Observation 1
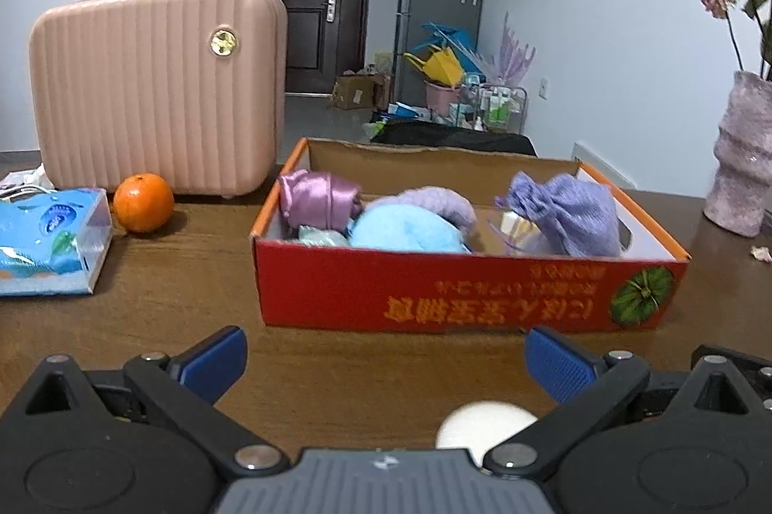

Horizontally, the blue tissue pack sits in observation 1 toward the left.
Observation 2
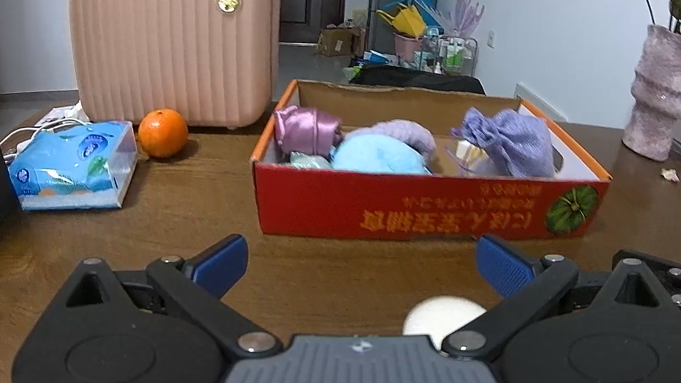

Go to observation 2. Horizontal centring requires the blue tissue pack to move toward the right.
